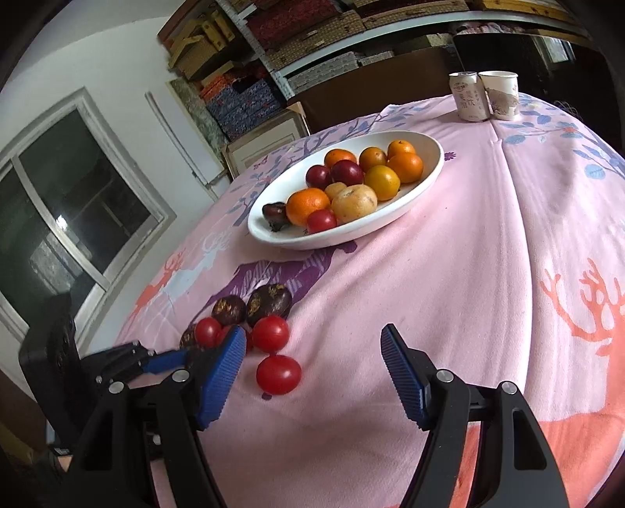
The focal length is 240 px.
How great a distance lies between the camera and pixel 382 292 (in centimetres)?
17.5

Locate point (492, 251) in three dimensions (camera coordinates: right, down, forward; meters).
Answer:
(0.133, -0.011, 0.144)

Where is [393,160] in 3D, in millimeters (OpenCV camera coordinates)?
(86, -114, 232)

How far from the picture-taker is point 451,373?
2.82 inches

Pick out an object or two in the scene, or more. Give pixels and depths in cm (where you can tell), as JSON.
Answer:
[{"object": "can", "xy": [469, 95], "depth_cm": 26.3}, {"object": "window", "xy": [70, 203]}]

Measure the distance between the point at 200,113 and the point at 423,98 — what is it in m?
1.42

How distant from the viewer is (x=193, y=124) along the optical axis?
1.28 m

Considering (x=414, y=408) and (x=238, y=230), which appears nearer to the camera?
(x=414, y=408)

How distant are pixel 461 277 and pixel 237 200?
0.49m

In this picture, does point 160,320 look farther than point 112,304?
No

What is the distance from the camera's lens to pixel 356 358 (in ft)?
0.49

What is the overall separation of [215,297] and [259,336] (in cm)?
14.7

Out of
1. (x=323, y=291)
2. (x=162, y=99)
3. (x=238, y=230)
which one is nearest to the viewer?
(x=323, y=291)

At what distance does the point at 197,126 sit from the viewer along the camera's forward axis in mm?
1304

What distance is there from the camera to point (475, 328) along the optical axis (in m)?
0.12

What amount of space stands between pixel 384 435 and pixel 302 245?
166mm

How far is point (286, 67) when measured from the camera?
3.147 ft

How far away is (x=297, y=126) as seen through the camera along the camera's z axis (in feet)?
3.77
